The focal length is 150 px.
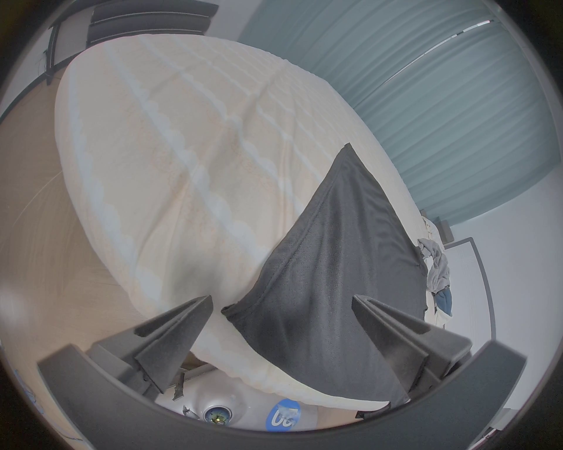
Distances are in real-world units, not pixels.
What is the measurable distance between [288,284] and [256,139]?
0.16 meters

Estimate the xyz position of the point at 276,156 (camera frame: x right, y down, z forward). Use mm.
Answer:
(-5, -83, 177)

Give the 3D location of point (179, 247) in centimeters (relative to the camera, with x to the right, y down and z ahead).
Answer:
(-6.6, 1.4, 8.8)

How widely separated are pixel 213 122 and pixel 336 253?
7.86 inches

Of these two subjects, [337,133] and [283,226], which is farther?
[337,133]

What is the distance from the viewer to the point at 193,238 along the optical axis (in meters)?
0.10

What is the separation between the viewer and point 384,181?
1.560ft

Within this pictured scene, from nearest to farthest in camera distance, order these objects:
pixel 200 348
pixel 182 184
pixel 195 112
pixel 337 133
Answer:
pixel 200 348 → pixel 182 184 → pixel 195 112 → pixel 337 133

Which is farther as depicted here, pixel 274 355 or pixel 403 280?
pixel 403 280

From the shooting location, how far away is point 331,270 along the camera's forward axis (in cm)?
15.2

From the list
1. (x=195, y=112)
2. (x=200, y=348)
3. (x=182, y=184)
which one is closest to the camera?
(x=200, y=348)

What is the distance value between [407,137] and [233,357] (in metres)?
1.75

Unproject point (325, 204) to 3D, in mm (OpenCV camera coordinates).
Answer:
(55, -26, 187)

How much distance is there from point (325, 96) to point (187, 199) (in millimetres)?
735

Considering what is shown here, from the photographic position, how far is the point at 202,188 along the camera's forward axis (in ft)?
0.36

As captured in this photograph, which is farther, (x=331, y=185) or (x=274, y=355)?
(x=331, y=185)

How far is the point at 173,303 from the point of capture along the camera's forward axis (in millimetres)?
76

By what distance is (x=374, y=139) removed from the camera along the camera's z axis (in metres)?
0.84

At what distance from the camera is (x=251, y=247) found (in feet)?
0.39

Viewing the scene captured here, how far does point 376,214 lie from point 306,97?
363mm

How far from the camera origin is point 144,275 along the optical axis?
0.07m

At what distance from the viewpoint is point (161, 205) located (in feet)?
0.29

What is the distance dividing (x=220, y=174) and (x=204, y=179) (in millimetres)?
16
